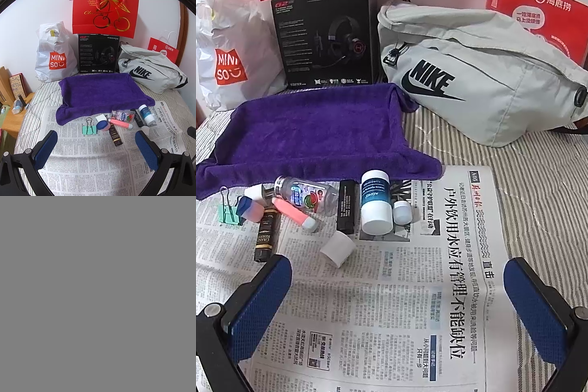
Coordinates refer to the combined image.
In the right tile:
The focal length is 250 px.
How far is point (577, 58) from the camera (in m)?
0.392
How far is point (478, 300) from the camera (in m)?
0.231
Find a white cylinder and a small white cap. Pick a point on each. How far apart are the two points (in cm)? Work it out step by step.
White cylinder: pixel (337, 249), depth ~ 25.4 cm
Small white cap: pixel (402, 211), depth ~ 29.5 cm
Gap across the image ~ 7.9 cm
Depth gap = 29.5 - 25.4 = 4.1 cm
Distance = sqrt(gap across the image**2 + depth gap**2) = sqrt(7.9**2 + 4.1**2) = 8.9 cm
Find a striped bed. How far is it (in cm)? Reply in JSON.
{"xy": [567, 202], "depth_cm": 32.2}
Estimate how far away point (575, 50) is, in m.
0.380
